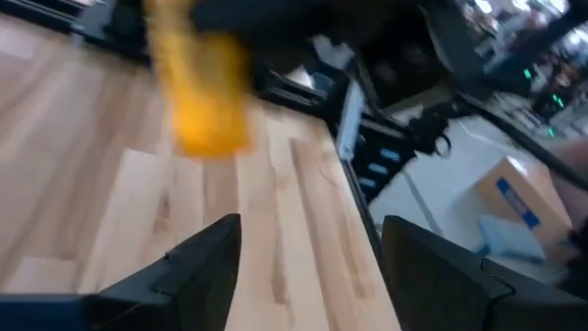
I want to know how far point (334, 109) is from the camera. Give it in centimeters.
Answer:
61.6
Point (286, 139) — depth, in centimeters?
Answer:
53.0
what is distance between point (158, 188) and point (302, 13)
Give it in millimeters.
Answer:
287
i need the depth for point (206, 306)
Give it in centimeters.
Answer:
7.0
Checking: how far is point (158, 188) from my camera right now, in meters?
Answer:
0.344
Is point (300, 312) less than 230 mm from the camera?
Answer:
No.
